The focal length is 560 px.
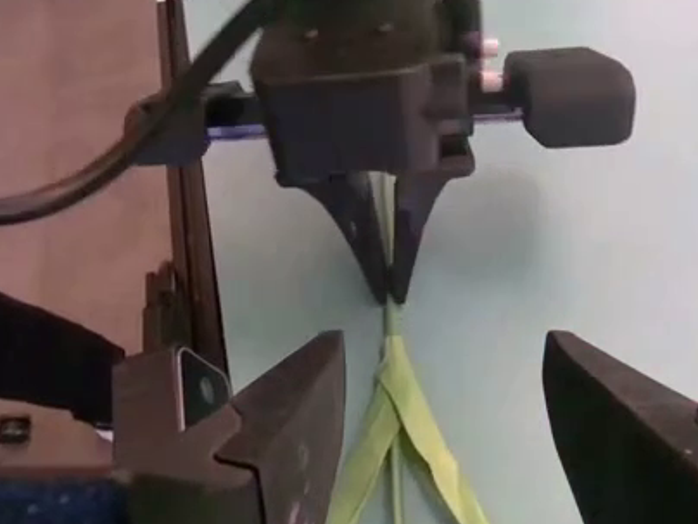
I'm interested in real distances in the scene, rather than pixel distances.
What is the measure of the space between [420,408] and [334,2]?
0.156 metres

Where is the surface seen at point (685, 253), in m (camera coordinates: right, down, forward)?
(0.158, -0.004, 0.249)

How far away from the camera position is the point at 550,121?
7.69 inches

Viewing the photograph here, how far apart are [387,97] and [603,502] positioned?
0.356 feet

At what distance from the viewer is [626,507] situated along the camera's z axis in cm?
7.2

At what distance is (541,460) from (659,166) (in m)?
0.164

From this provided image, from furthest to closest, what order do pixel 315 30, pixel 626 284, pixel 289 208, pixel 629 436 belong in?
pixel 289 208
pixel 626 284
pixel 315 30
pixel 629 436

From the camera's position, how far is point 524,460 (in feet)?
0.708

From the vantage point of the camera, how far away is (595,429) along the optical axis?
0.080 metres

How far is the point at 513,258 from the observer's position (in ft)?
0.864

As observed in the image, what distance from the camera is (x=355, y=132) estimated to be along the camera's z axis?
15.5 centimetres

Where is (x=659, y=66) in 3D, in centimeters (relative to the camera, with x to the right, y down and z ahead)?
(17.9, -11.3, 30.7)

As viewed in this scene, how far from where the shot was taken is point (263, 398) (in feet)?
0.249

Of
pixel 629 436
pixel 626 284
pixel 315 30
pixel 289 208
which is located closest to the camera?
pixel 629 436

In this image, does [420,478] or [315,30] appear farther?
[420,478]

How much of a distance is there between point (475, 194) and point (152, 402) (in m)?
0.180

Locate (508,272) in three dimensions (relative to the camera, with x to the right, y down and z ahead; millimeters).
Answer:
(76, 5, 260)

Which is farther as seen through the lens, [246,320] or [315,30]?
[246,320]

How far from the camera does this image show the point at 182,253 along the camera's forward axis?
291 mm

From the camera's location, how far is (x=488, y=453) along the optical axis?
0.723ft

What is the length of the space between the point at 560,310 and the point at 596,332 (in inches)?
0.72

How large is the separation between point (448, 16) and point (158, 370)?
0.158 meters

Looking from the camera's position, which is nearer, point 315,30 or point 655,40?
point 315,30
